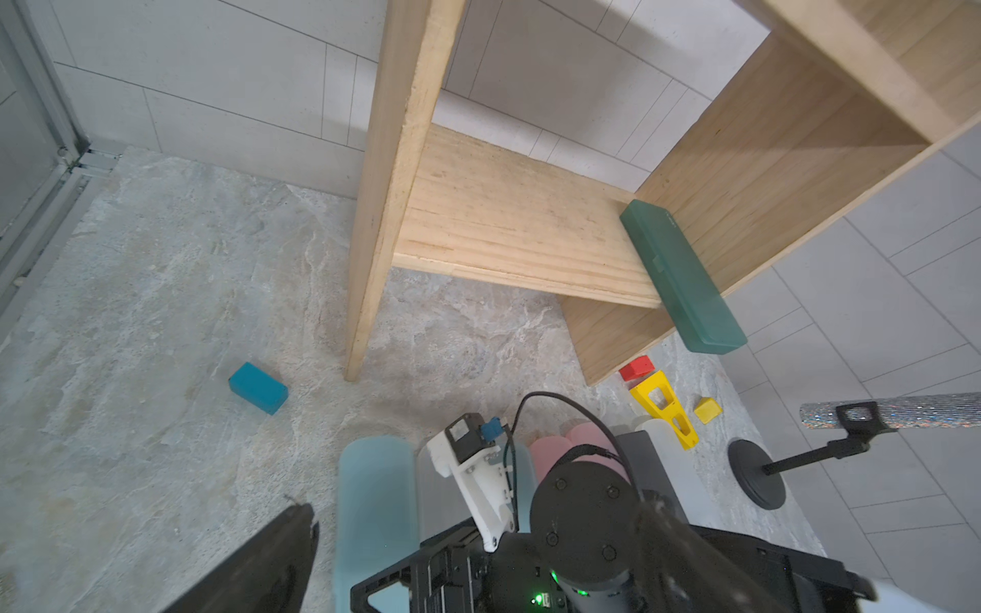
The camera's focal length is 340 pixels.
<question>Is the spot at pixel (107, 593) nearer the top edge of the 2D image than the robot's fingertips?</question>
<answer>No</answer>
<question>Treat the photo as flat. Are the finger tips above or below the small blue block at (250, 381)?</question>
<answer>Below</answer>
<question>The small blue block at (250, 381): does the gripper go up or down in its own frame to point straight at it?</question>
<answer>Down</answer>
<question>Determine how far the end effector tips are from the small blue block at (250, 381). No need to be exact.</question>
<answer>Approximately 34 cm</answer>
